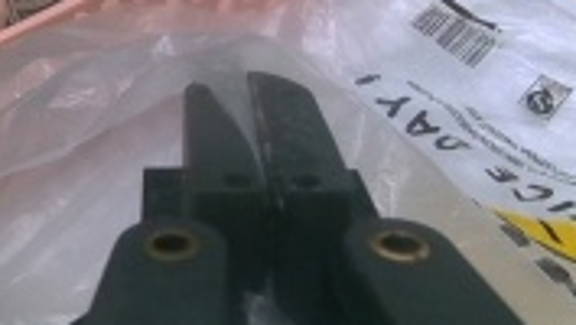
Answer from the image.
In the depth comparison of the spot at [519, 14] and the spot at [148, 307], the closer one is the spot at [148, 307].
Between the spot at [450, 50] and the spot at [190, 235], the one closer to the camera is the spot at [190, 235].
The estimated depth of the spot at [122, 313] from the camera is 6.1 centimeters.
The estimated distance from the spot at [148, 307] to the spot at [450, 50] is 30.0 centimeters.
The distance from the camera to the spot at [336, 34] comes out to 32.9 centimeters.
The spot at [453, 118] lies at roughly 32.1 centimeters from the camera.
